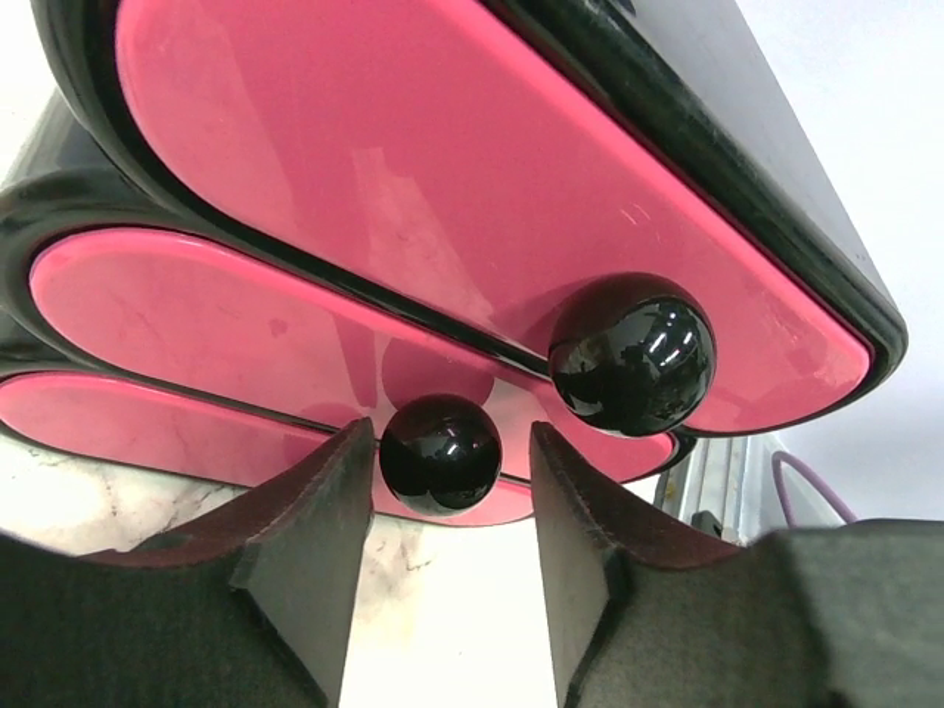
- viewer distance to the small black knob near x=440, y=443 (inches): 5.3
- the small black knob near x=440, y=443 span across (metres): 0.029
